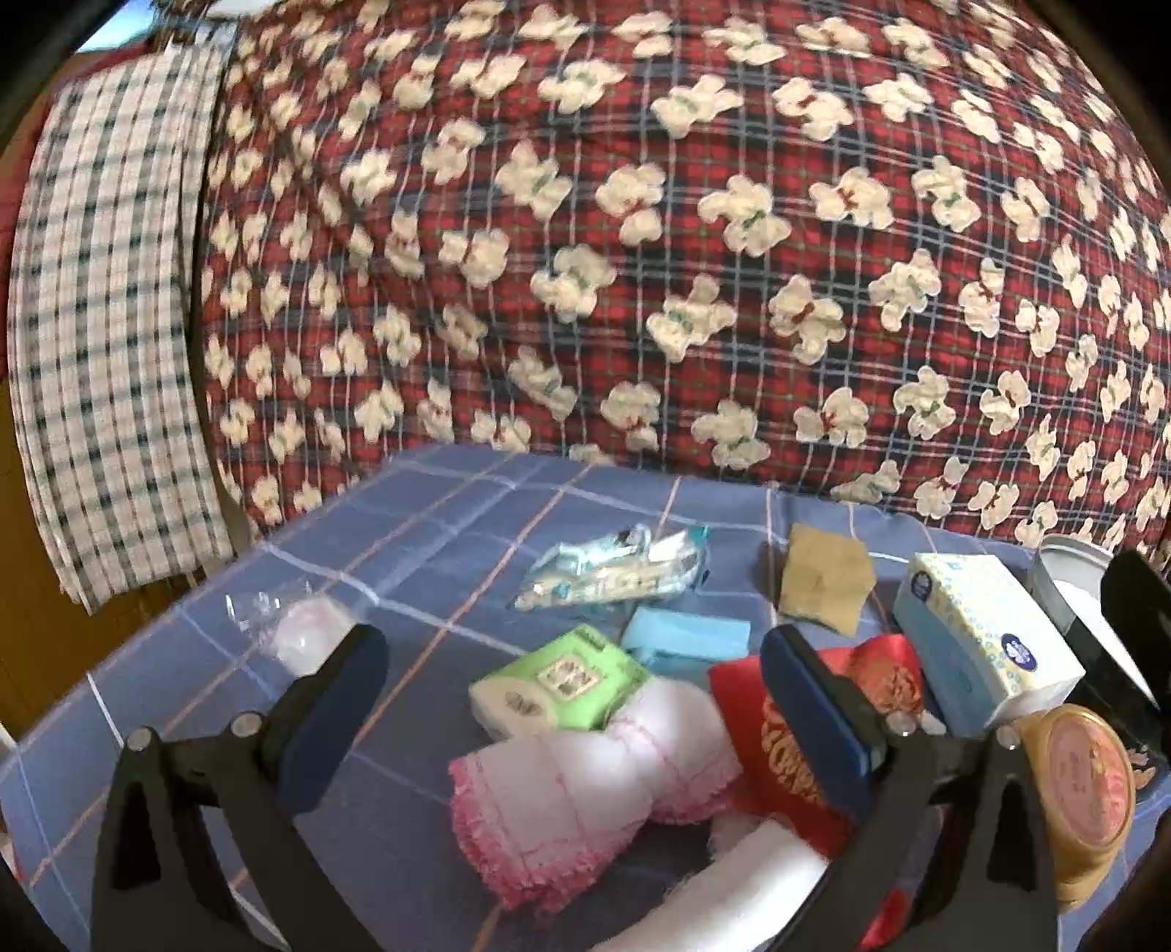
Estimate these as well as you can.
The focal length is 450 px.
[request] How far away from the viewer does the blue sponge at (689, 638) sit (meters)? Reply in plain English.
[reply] The camera is separated from the blue sponge at (689, 638) by 0.21 m.
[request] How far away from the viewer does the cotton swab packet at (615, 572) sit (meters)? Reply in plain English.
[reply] The camera is separated from the cotton swab packet at (615, 572) by 0.24 m.
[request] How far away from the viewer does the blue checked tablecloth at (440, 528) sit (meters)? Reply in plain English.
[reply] The camera is separated from the blue checked tablecloth at (440, 528) by 0.33 m.
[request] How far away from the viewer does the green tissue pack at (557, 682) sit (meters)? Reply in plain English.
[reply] The camera is separated from the green tissue pack at (557, 682) by 0.18 m.
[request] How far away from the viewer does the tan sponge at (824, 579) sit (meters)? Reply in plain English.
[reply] The camera is separated from the tan sponge at (824, 579) by 0.23 m.
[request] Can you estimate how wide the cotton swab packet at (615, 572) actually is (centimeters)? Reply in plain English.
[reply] The real-world width of the cotton swab packet at (615, 572) is close to 4 cm.
